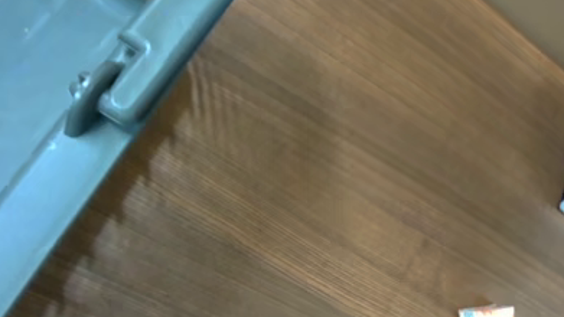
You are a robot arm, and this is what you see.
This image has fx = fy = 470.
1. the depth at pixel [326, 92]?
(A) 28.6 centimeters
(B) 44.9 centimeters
B
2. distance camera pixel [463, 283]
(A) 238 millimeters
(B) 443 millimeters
B
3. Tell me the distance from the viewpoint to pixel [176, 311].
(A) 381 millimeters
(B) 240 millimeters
A
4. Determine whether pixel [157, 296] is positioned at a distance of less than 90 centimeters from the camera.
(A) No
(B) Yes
B
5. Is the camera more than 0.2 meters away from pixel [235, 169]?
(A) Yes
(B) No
A
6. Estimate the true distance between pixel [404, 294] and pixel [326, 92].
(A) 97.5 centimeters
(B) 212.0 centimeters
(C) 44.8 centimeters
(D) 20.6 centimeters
D
